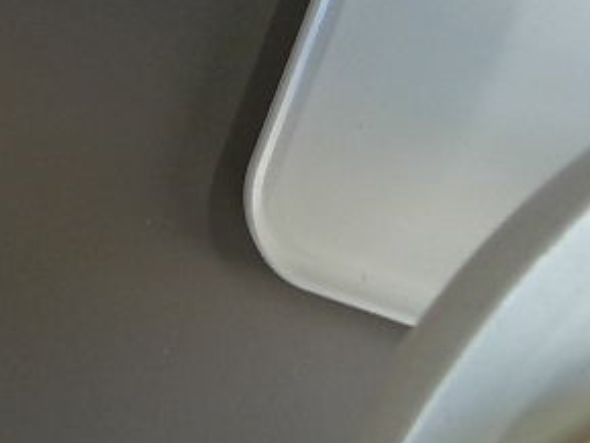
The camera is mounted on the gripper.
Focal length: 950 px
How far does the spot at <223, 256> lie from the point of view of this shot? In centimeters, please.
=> Somewhere near 34.1 cm.
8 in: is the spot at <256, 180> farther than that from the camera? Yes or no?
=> yes
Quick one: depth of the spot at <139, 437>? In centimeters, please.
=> It's roughly 33.9 cm from the lens.
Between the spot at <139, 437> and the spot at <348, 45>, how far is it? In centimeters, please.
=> I get 16.0 cm.
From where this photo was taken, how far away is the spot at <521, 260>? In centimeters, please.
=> Close to 16.8 cm.
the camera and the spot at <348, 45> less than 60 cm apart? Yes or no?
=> yes
